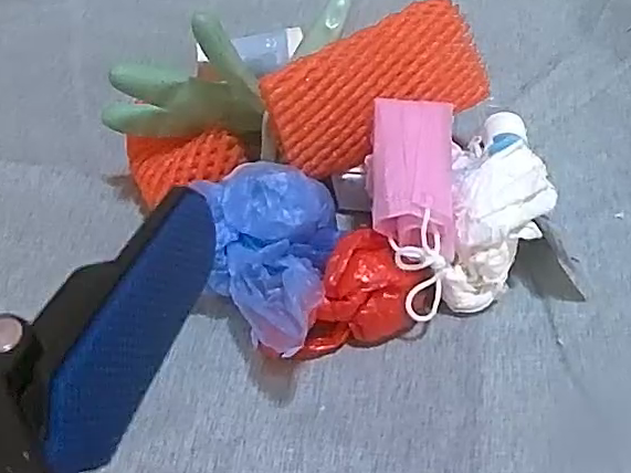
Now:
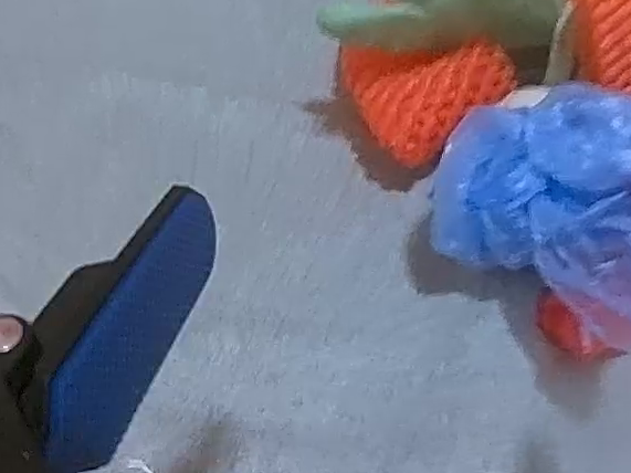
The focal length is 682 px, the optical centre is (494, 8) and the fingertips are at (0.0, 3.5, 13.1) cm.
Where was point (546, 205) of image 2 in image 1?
[240, 249]
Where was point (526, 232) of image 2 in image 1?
[226, 269]
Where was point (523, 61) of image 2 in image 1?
[247, 141]
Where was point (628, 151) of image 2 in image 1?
[293, 211]
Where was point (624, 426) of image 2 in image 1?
[310, 409]
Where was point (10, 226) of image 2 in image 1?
out of view
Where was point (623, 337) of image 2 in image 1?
[280, 344]
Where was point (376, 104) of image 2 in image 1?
[145, 178]
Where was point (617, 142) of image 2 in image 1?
[283, 204]
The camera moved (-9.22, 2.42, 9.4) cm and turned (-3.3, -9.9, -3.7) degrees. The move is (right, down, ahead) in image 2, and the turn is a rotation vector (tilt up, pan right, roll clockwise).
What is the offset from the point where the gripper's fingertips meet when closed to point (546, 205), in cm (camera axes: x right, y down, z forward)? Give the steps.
Same point in image 1: (240, 249)
Lens distortion: too large to triangulate
Estimated depth ≈ 21.8 cm
Right of the camera ≈ 1.7 cm
Down from the camera ≈ 6.5 cm
Offset = (right, down, depth) − fingertips = (1.7, 6.5, 21.8) − (0.0, 3.5, 13.1) = (1.7, 3.0, 8.7) cm
Would closing now pinch that exact spot? no
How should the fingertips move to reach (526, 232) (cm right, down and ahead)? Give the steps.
Same point in image 1: (226, 269)
Lens distortion: too large to triangulate
Estimated depth ≈ 21.5 cm
Right of the camera ≈ 1.0 cm
Down from the camera ≈ 7.4 cm
Offset = (right, down, depth) − fingertips = (1.0, 7.4, 21.5) − (0.0, 3.5, 13.1) = (1.0, 3.9, 8.4) cm
Would closing now pinch that exact spot? no
